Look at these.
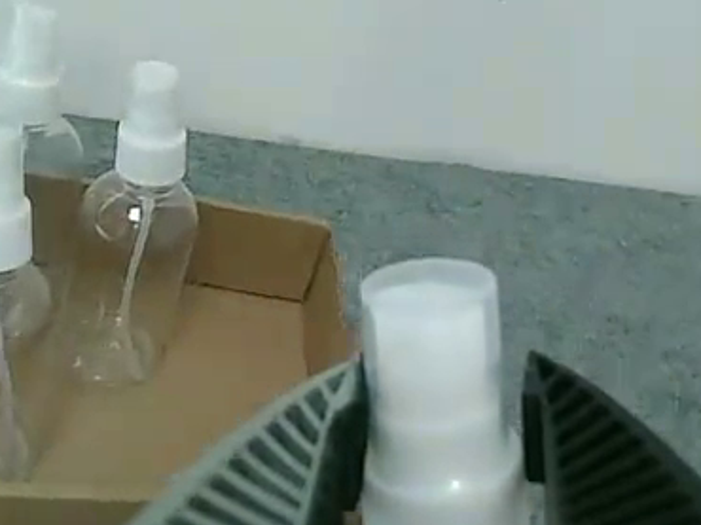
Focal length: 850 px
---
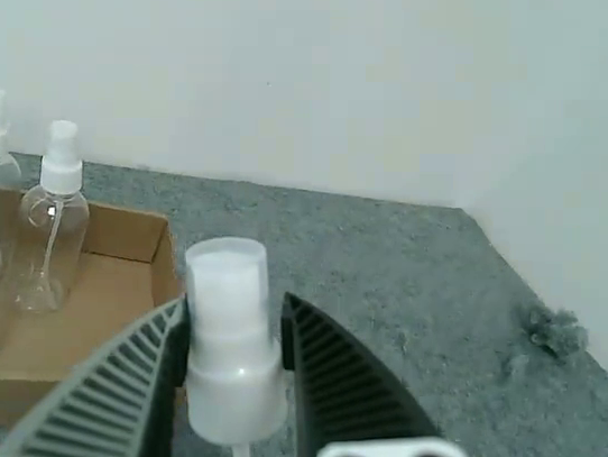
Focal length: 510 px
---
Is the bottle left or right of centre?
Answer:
left
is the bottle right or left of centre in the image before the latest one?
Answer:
left
